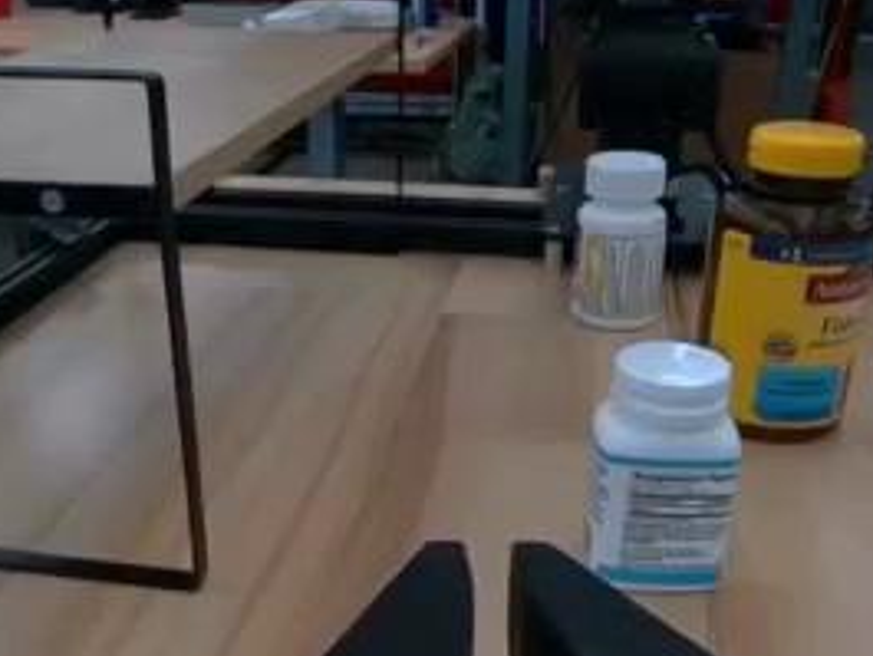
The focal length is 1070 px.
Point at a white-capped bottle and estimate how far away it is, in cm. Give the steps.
Location: (667, 476)
Endpoints: (660, 589), (672, 343)
Span in the image = √((672 - 660)² + (589 - 343)²) = 246 px
Actual span ≈ 9.0 cm
Depth = focal length · actual span / span in the image = 1070 · 9.0 / 246 = 39.1 cm
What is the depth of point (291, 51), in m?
0.585
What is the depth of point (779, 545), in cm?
42.1
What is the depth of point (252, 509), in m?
0.440
